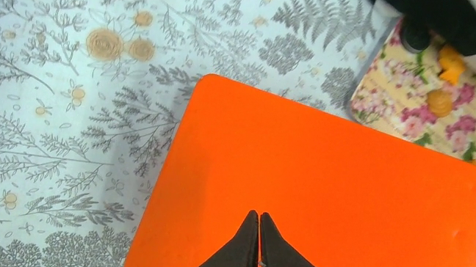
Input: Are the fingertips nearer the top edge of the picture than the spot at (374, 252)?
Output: yes
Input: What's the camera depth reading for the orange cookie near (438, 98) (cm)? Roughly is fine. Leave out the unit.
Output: 46
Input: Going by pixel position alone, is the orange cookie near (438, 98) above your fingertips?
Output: yes
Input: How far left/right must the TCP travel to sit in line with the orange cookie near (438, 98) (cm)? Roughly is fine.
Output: right: 26
